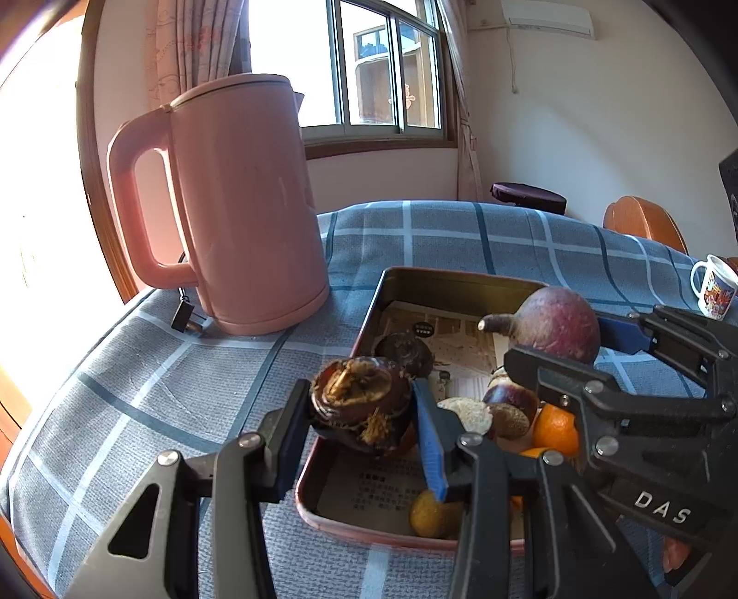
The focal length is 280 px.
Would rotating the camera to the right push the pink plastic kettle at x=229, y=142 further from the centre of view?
yes
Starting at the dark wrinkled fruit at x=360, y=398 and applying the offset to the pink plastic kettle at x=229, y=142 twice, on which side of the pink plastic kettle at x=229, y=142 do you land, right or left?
left
